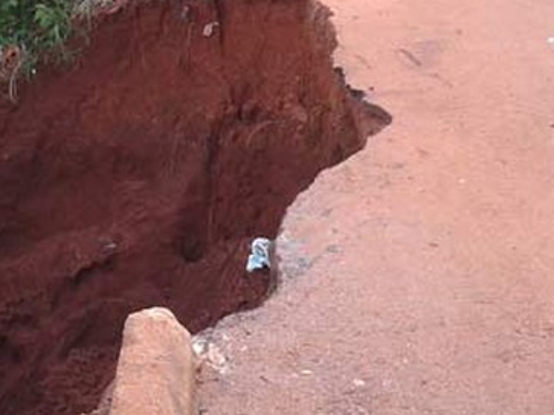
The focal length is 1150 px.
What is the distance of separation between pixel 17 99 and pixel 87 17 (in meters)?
0.52

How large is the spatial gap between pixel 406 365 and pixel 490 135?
142cm

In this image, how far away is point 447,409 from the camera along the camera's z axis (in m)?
2.89

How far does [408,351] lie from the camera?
310 centimetres

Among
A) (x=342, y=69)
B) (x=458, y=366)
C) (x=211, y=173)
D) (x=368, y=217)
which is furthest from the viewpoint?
(x=211, y=173)

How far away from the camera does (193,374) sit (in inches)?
119

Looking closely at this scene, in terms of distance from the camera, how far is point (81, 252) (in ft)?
18.8

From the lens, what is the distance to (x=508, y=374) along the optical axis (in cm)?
298

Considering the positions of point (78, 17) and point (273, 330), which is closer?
point (273, 330)

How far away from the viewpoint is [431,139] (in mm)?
4217

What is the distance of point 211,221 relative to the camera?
19.0ft

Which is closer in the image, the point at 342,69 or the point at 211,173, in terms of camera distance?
the point at 342,69

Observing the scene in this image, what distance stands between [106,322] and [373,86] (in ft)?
6.02

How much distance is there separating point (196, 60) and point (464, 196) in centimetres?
242

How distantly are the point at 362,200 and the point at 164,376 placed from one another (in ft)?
4.02

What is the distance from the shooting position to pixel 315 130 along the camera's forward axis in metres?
5.33

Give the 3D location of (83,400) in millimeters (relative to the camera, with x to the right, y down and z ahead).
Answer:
(-864, 861, 5182)

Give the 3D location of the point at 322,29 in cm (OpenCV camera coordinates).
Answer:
(22, -84, 540)

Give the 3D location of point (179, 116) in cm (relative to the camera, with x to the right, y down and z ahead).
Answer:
(-50, -47, 591)

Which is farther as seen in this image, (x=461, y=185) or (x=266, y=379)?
(x=461, y=185)

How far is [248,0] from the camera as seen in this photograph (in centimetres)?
576

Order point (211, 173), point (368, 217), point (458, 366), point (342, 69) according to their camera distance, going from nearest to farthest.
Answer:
point (458, 366) < point (368, 217) < point (342, 69) < point (211, 173)

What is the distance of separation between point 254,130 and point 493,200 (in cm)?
215
